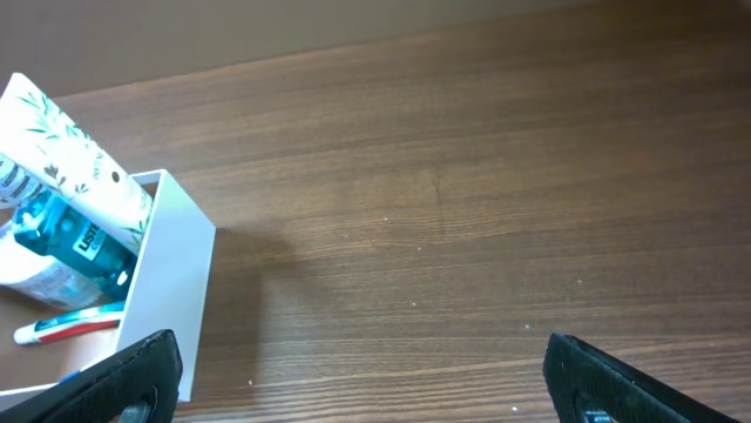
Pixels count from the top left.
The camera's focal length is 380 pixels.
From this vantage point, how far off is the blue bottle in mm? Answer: Depth: 299 mm.
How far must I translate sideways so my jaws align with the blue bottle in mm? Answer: For the blue bottle: 254 mm to the left.
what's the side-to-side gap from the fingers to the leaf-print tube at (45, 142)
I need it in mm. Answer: Probably 228 mm to the left.
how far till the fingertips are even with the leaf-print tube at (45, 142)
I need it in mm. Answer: 184 mm.
